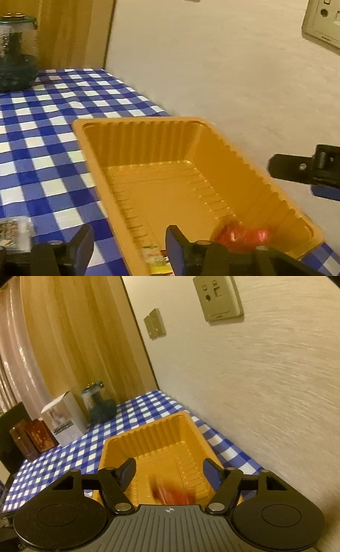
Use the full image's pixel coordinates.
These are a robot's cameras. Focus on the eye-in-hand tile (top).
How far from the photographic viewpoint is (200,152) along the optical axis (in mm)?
426

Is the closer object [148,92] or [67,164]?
[67,164]

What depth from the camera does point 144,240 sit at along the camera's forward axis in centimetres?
28.0

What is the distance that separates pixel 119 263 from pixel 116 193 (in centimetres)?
10.7

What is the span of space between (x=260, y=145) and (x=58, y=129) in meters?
0.335

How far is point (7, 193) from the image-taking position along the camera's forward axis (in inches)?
11.10

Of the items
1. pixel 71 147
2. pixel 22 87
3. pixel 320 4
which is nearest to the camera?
pixel 320 4

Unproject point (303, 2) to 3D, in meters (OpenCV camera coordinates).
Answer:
(0.200, -0.198, 0.330)

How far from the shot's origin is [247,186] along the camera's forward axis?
0.347 metres

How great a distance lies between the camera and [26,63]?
50.7cm

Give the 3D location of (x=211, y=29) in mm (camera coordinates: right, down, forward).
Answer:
(79, -197, 472)

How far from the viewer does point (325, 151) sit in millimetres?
139

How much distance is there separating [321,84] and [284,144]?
10.9cm

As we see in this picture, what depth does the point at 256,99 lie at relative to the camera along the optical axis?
0.424 meters

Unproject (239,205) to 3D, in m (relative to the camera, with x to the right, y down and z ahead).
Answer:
(0.094, 0.087, 0.351)

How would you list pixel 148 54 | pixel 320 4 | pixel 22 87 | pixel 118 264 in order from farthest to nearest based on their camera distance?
pixel 148 54
pixel 22 87
pixel 320 4
pixel 118 264

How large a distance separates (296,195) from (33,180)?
378 mm

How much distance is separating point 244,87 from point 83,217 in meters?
0.318

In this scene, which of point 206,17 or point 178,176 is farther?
point 206,17

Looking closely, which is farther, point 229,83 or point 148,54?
point 148,54

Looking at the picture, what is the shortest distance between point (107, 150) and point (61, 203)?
102 mm

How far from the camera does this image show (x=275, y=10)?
37.0 centimetres

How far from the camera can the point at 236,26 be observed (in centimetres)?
43.0
